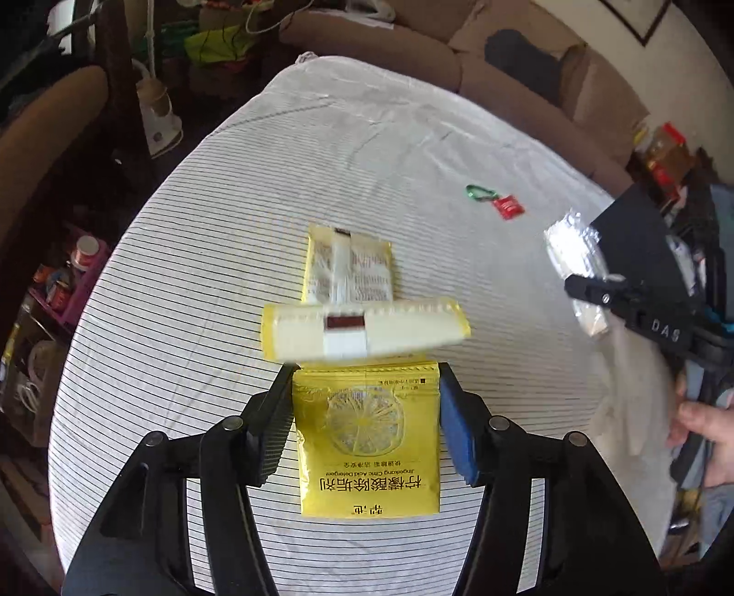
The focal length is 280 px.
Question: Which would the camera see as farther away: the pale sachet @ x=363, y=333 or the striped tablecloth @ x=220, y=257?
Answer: The striped tablecloth

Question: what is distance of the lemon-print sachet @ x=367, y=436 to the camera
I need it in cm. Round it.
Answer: 10 cm

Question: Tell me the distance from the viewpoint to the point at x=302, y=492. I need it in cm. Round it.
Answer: 9 cm

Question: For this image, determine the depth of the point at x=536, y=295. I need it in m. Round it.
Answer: 0.22 m

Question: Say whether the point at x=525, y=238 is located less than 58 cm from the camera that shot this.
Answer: Yes

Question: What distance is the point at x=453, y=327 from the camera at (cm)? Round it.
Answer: 11 cm

